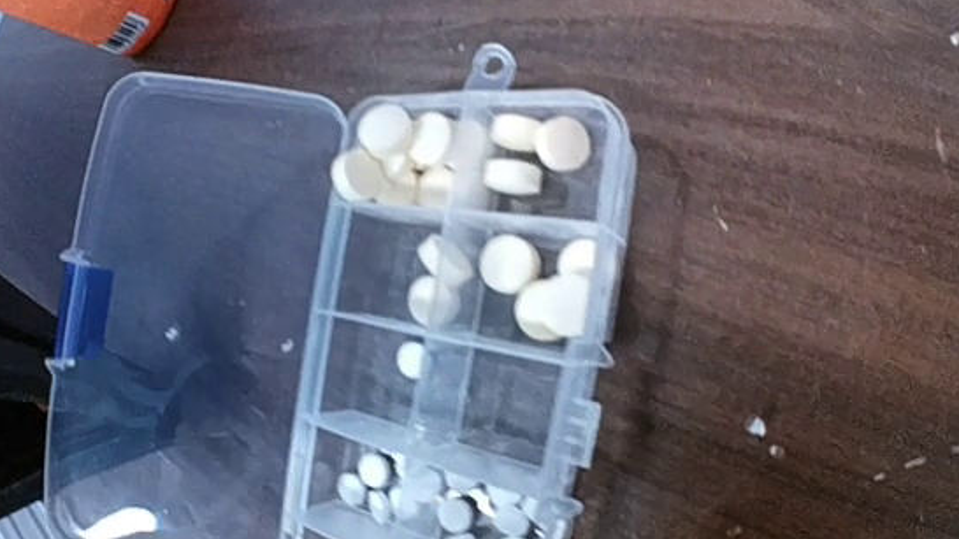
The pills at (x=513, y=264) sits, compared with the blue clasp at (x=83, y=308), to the right in the photo.
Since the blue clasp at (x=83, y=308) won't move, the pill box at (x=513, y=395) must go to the left in the image to meet it.
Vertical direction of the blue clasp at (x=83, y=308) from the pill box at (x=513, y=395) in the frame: up
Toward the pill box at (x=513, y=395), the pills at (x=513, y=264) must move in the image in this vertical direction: down.
